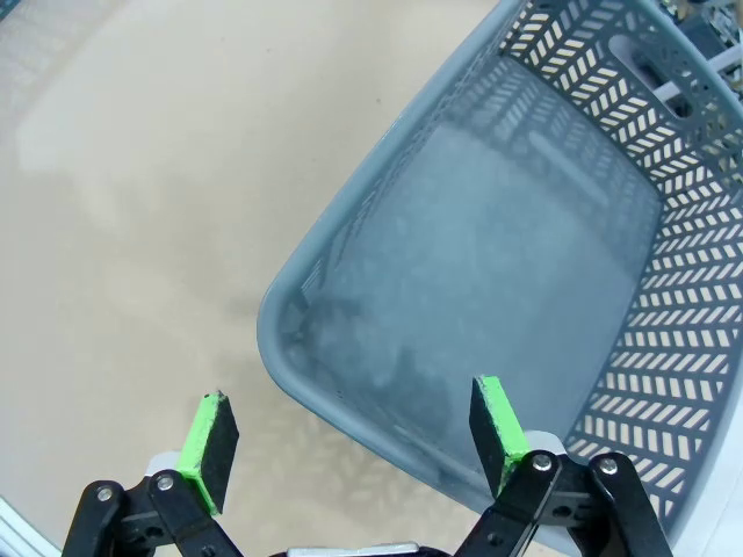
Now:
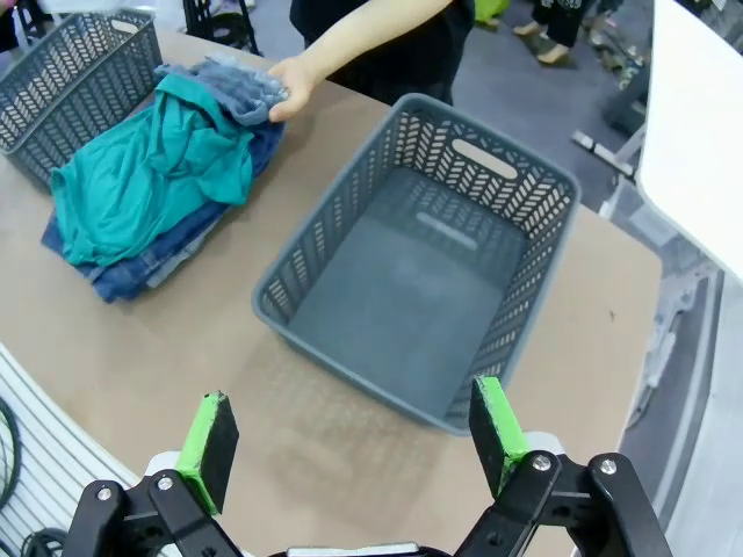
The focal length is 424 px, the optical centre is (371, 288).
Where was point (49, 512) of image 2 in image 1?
out of view
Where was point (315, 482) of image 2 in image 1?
out of view
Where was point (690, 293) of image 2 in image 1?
hidden
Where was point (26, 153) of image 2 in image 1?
out of view
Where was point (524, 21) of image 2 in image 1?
out of view
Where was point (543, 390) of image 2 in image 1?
hidden
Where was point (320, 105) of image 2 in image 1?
out of view
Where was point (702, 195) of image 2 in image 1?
out of view
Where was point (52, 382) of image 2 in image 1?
out of view
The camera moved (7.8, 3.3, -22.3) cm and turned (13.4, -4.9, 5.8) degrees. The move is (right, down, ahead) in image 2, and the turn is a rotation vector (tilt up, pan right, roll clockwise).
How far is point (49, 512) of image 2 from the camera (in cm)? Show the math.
Same point in image 1: out of view, so can't triangulate
Depth by eye ≈ 46.3 cm
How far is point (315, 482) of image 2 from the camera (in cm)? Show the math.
Same point in image 1: out of view, so can't triangulate
Depth by eye ≈ 40.9 cm
